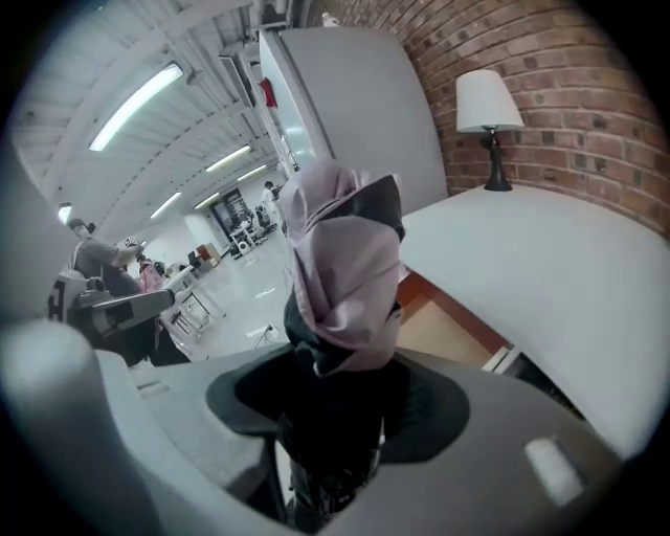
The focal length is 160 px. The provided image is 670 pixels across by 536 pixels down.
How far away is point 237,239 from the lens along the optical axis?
4242 millimetres

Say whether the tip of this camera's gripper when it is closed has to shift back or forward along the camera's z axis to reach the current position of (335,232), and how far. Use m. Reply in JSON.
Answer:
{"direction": "back", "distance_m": 0.036}

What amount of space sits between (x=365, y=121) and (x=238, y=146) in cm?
447.4

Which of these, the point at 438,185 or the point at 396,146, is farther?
the point at 438,185

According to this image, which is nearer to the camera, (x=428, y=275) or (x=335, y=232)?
(x=335, y=232)

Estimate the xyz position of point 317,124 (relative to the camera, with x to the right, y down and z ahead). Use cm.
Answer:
(-5.5, -42.7, 37.3)

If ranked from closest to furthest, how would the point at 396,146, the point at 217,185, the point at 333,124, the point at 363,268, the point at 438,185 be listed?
the point at 363,268 → the point at 333,124 → the point at 396,146 → the point at 438,185 → the point at 217,185

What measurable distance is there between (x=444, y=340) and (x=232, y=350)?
166.7 cm

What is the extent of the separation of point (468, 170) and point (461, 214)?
434 mm

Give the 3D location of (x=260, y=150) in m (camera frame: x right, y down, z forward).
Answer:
(-2.137, -3.306, 3.595)

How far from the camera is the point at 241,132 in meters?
2.533

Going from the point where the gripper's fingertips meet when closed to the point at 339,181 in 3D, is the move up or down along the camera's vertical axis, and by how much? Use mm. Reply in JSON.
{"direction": "up", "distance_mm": 107}

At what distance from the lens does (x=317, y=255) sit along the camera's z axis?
6.9 centimetres

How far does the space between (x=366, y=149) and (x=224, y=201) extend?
5.103 meters

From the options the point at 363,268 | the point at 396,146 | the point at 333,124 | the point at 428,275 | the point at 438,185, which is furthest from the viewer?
the point at 438,185

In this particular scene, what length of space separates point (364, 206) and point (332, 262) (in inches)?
1.39

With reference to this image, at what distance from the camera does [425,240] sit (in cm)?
26.9

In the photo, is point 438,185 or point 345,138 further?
point 438,185

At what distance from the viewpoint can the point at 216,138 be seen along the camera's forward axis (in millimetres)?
2211

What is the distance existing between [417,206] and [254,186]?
4.915m

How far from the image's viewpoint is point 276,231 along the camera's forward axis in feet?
15.858

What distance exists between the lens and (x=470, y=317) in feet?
0.846

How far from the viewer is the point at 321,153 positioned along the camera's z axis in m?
0.413

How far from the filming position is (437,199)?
0.597 m

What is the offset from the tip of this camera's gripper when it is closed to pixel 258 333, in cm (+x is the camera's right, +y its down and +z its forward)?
(-73.0, 56.6, 123.7)

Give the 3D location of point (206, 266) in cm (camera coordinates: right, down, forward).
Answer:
(-423.3, -4.6, 433.8)

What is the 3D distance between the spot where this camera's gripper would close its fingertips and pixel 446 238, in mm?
274
